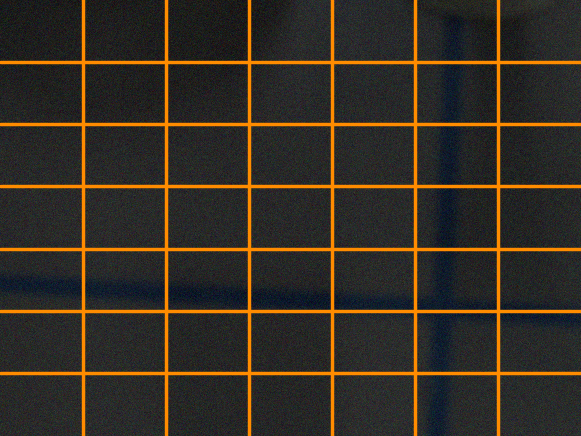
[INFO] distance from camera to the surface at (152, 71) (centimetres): 39.9
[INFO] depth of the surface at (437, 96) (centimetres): 38.1
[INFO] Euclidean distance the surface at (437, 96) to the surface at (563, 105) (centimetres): 6.6
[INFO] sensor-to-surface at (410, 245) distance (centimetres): 37.3
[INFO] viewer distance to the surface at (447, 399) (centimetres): 36.2
